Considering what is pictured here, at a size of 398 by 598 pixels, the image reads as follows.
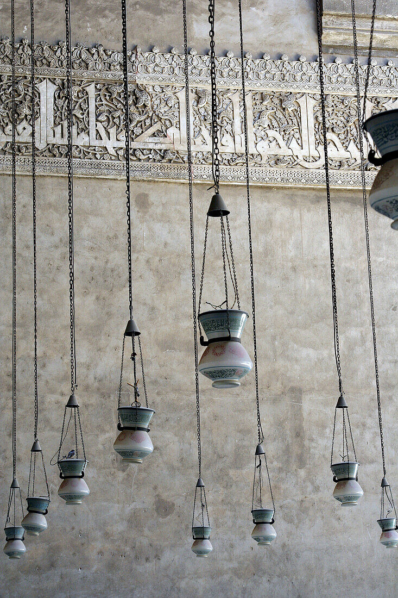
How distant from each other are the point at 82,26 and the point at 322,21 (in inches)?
88.2

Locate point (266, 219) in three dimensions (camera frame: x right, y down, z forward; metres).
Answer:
(0.59, -0.69, 13.43)

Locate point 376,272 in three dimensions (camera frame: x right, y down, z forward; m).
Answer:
(1.56, -0.24, 13.51)

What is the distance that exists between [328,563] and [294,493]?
62cm

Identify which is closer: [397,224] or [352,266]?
[397,224]

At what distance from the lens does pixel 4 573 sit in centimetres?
1134

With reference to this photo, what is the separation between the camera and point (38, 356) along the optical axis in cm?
1225

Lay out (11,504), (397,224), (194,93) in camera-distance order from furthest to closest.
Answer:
(194,93) > (11,504) > (397,224)

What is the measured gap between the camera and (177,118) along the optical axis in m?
13.7

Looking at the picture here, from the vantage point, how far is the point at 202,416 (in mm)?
12477

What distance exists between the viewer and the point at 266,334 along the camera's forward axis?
12960mm

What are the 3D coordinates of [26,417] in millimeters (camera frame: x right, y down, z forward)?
(-1346, 924, 12000)

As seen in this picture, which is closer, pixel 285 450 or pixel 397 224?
pixel 397 224

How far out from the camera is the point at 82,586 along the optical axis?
453 inches

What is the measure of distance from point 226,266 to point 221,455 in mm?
1668

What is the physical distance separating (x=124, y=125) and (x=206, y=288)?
167cm

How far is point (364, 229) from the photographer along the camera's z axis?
1365cm

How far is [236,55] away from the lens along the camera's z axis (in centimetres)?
1395

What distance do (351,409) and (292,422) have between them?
0.54 meters

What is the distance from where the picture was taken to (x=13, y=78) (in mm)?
12925

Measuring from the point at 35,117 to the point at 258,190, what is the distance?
2053 millimetres

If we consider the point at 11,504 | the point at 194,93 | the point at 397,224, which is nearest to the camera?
the point at 397,224
